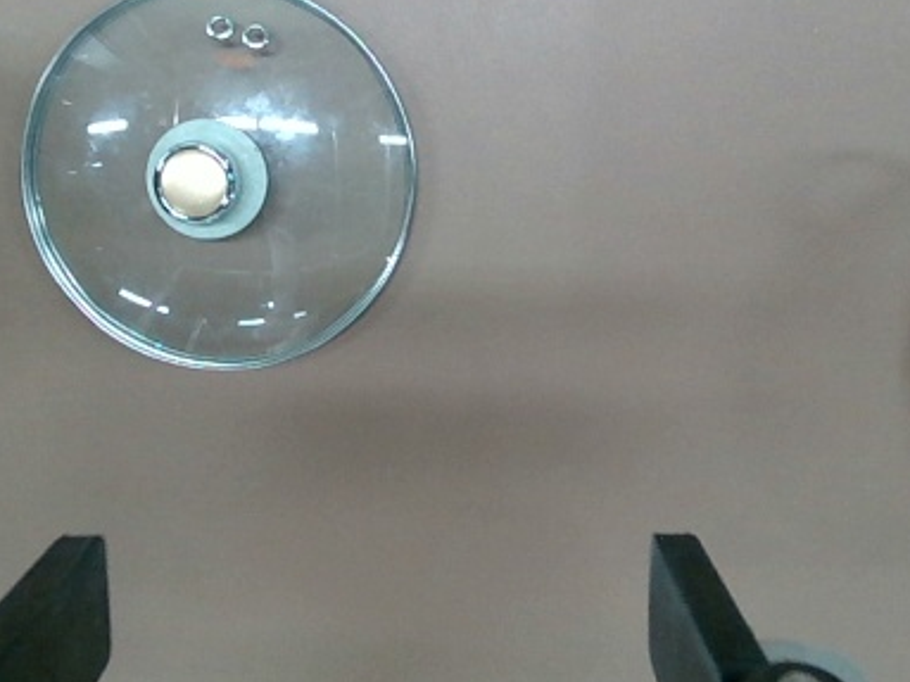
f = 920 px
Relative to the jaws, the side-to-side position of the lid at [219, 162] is 11.0 centimetres to the left.
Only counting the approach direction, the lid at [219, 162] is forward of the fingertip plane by 34.5 centimetres.
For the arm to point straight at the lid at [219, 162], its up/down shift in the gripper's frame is 5.7 centimetres up.
